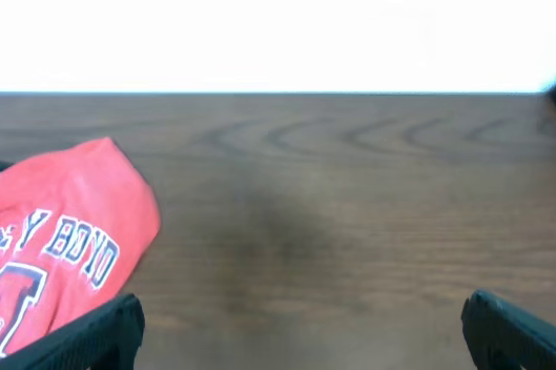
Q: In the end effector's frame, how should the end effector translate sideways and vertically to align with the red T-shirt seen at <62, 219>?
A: You'd move 10.3in left and 4.6in down.
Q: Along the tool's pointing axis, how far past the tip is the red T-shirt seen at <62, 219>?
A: About 9.6in.
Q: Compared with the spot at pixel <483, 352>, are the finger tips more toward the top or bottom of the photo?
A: The finger tips are closer to the top edge than the spot at pixel <483, 352>.
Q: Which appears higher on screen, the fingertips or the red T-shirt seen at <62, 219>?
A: In the picture, the red T-shirt seen at <62, 219> appears higher than the fingertips.
